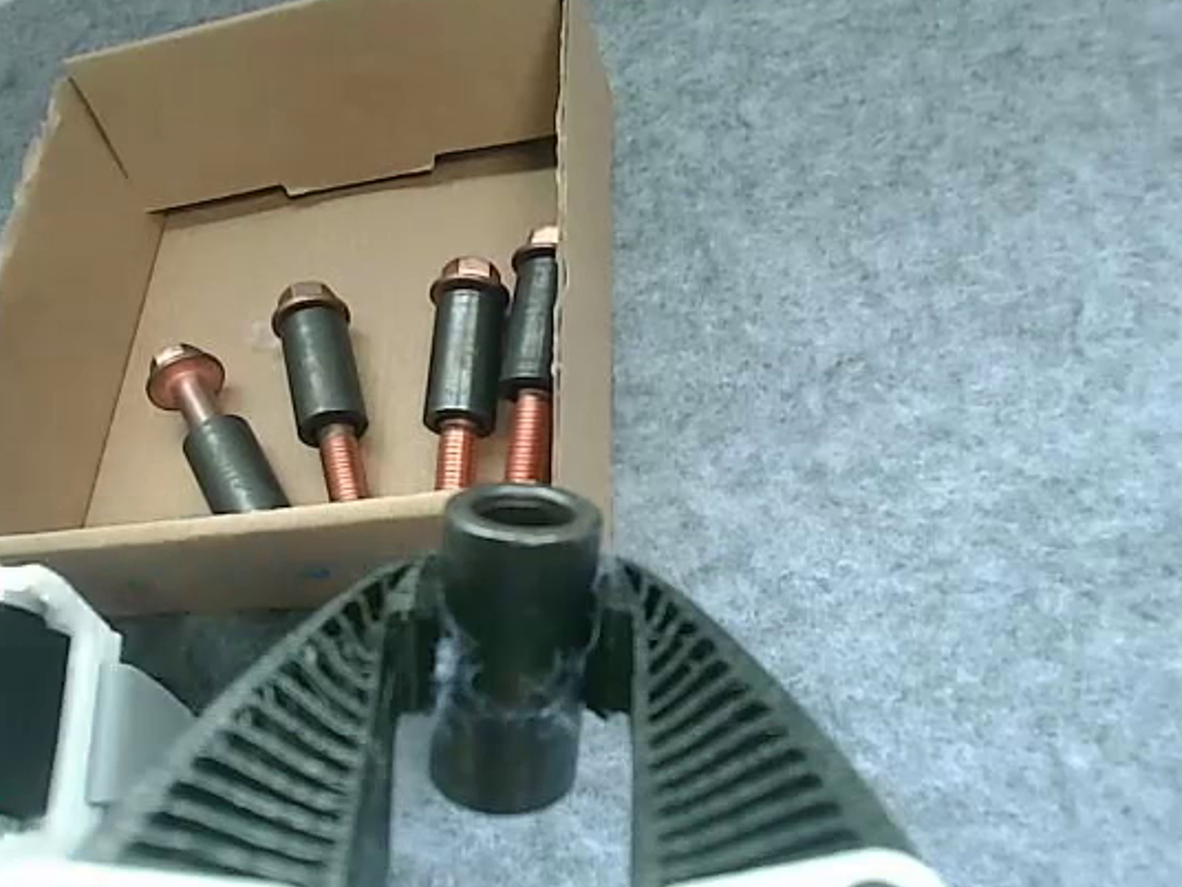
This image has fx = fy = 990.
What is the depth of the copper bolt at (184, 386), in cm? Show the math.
Actual size ≈ 1.8 cm
Edge pixels: (181, 412), (190, 344)
Size in pixels = √((190 - 181)² + (412 - 344)²) = 69 px
Distance from the camera = focal length × actual size / size in pixels = 990 × 1.8 / 69 = 25.8 cm
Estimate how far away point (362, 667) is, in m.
0.100
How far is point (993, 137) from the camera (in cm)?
25.1
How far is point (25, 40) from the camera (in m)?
0.402
